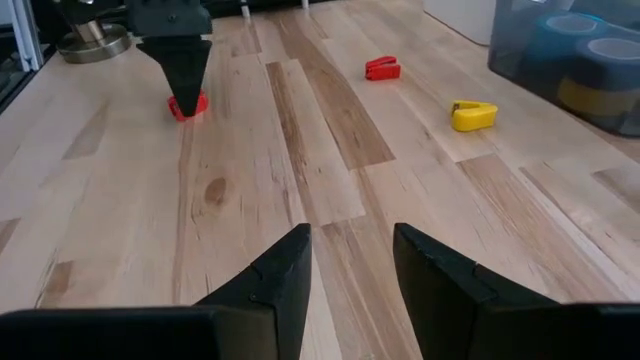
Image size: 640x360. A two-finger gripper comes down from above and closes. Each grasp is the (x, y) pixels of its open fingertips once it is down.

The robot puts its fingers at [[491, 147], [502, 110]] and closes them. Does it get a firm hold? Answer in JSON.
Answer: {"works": false, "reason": "slips"}

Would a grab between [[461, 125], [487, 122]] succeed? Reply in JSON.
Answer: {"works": false, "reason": "too_narrow"}

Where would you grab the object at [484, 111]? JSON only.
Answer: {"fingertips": [[446, 108], [497, 128]]}

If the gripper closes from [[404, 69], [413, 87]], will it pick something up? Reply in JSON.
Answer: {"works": false, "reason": "slips"}

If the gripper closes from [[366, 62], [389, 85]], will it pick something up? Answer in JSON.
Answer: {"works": true}

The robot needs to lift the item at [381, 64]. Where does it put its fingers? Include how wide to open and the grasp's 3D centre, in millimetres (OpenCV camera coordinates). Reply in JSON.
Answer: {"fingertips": [[347, 77], [412, 67]], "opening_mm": 81, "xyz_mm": [62, -128, 384]}

